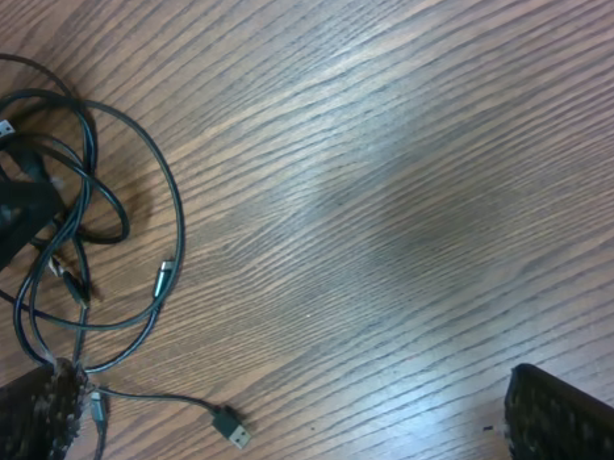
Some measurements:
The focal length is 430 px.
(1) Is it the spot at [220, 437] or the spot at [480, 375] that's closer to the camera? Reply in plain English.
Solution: In the depth comparison of the spot at [220, 437] and the spot at [480, 375], the closer one is the spot at [480, 375].
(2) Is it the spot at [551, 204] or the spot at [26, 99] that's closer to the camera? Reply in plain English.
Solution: In the depth comparison of the spot at [551, 204] and the spot at [26, 99], the closer one is the spot at [551, 204].
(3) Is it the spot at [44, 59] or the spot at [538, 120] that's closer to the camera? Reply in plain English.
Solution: In the depth comparison of the spot at [44, 59] and the spot at [538, 120], the closer one is the spot at [538, 120].
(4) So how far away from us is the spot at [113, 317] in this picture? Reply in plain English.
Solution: Measured from the camera, the spot at [113, 317] is 32.3 cm away.
